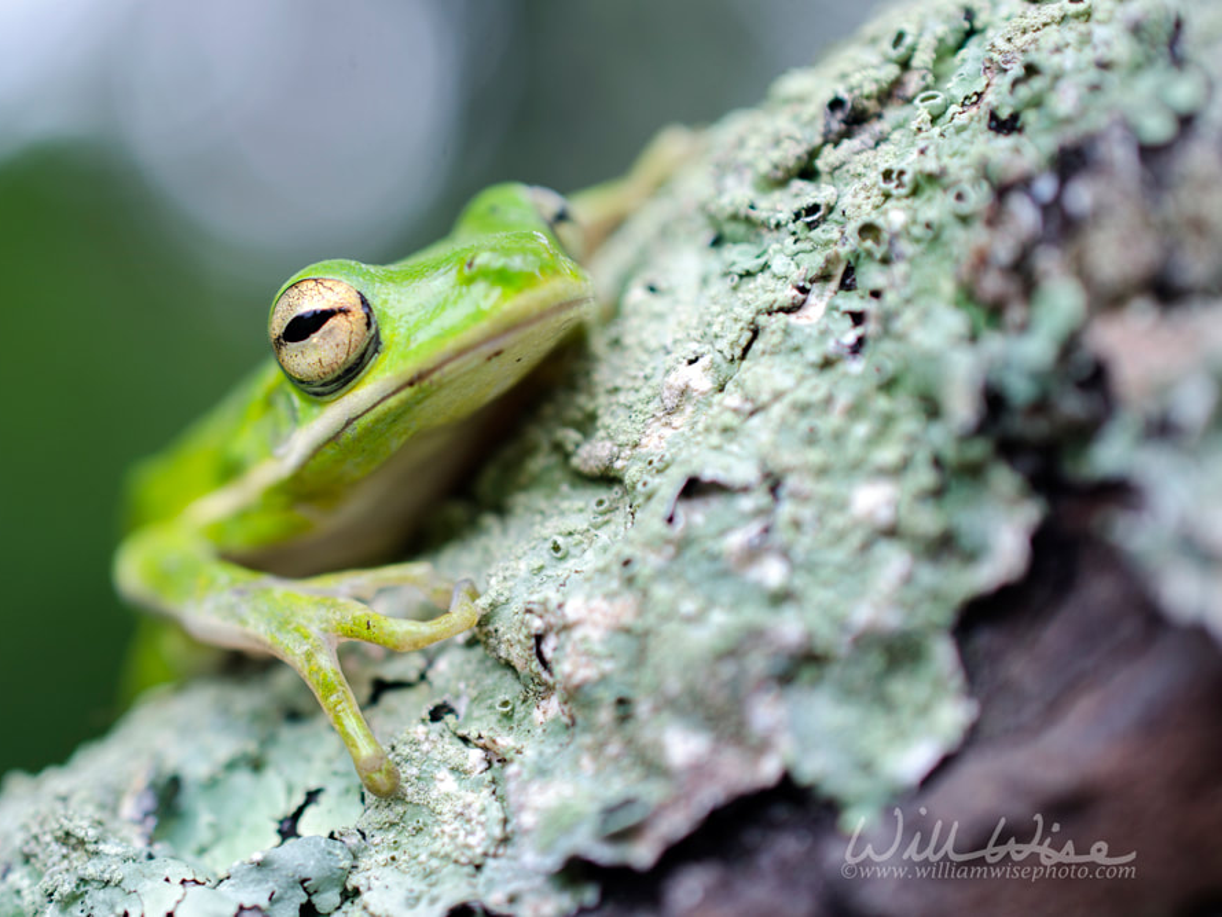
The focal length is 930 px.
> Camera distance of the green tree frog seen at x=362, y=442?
3.7 centimeters.
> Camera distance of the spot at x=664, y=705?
2.4 centimeters.
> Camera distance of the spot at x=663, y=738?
2.4 centimeters.
